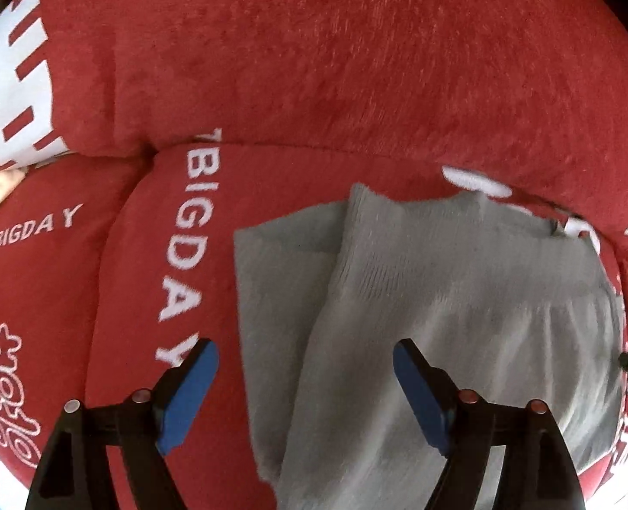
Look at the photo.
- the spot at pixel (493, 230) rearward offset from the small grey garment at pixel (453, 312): 5 cm
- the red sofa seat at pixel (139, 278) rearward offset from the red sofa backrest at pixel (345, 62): 5 cm
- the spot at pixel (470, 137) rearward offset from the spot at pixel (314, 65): 3 cm
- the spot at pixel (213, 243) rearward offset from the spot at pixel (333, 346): 5 cm
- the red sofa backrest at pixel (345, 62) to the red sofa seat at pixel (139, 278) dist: 21 cm
